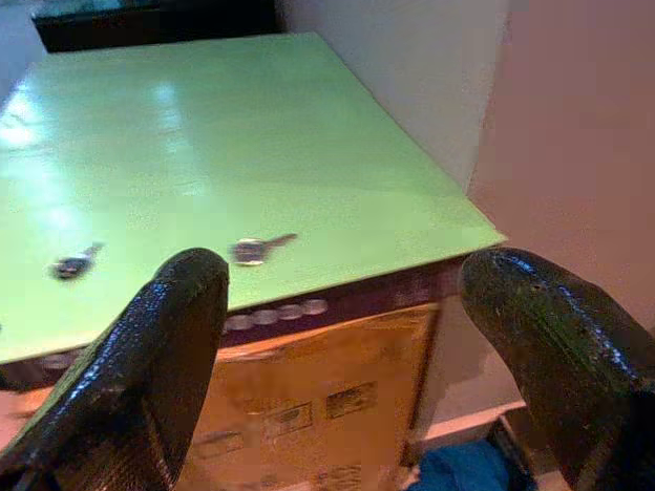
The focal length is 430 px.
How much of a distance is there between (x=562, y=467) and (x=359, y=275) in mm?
243

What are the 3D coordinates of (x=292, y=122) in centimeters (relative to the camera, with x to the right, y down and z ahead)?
(-4.0, -14.2, 48.8)

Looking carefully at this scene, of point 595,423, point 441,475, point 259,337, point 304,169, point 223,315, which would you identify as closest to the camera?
point 595,423

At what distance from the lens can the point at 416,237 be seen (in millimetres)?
342

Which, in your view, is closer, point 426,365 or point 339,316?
point 339,316

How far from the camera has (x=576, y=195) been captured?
1.290ft

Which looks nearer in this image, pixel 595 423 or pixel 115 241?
pixel 595 423

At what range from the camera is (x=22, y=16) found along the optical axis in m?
0.918

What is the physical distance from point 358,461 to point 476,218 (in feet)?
1.111

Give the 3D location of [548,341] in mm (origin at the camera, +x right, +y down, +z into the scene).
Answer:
(37, 16, 71)

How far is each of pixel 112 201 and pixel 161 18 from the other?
2.491ft

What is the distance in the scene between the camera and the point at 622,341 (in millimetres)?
61

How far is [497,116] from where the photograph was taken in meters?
0.313

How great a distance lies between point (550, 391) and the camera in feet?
0.236

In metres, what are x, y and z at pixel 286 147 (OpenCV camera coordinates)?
(-0.044, -0.103, 0.447)

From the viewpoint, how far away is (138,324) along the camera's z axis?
0.067 metres

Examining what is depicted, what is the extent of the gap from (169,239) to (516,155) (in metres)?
0.291

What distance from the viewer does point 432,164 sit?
407 mm

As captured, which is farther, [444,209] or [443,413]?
[443,413]

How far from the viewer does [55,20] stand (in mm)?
891

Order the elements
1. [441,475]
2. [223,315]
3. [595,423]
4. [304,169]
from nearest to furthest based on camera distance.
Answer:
[595,423]
[223,315]
[304,169]
[441,475]

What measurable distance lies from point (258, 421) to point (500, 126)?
320 millimetres
